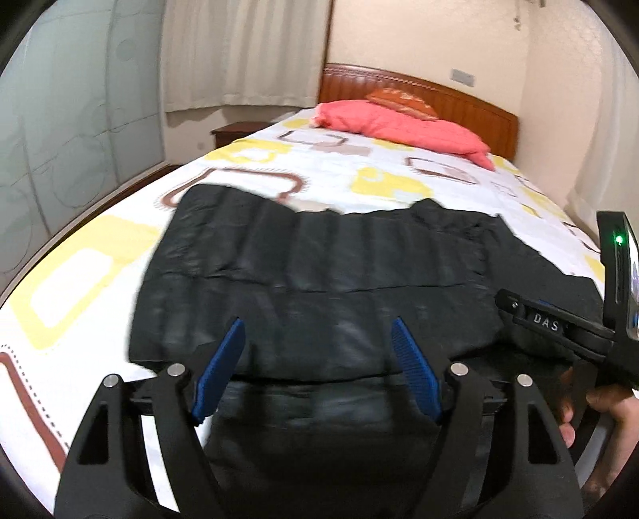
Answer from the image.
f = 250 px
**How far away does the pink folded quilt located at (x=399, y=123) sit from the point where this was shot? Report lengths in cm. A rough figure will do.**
Looks like 100 centimeters.

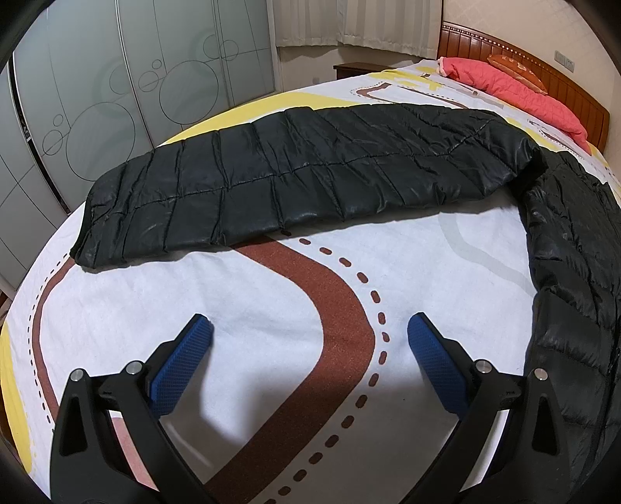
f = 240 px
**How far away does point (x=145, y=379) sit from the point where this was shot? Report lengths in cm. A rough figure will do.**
Looks like 6 centimeters.

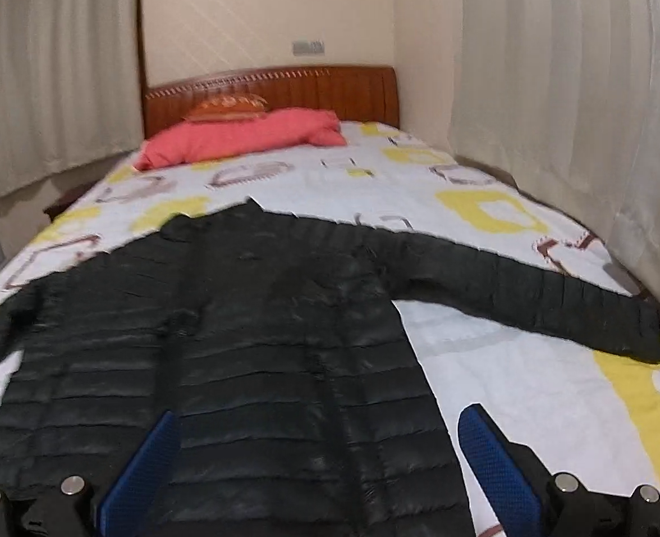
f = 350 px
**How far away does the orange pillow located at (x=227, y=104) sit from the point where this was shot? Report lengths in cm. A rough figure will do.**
Looks like 143 centimeters.

